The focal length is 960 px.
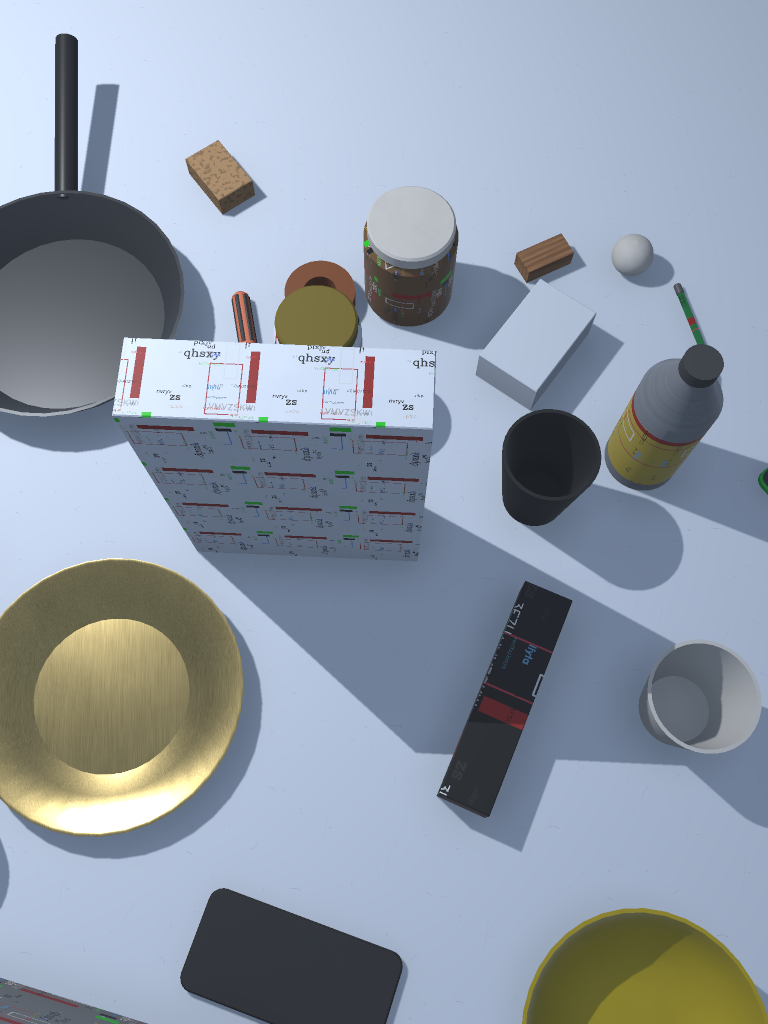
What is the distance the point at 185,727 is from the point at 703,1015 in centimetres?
45.9

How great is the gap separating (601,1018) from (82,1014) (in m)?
0.387

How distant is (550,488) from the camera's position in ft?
2.848

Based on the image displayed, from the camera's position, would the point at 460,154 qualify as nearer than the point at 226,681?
No

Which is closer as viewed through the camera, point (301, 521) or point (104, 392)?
point (301, 521)

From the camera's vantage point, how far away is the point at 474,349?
919mm

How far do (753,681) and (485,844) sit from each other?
0.811ft

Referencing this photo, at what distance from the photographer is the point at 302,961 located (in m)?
0.735

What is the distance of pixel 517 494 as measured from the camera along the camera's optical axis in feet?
2.578

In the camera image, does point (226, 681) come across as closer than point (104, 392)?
Yes

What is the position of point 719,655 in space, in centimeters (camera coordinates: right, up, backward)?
(26.5, -11.3, -75.5)

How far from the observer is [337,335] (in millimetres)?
786

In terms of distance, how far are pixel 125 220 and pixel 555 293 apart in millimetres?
420

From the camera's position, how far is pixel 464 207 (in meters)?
0.972

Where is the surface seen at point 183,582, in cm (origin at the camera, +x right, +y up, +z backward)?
(-17.2, -6.0, -81.9)

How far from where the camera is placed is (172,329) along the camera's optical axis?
87.8 centimetres

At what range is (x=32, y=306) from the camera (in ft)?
3.048
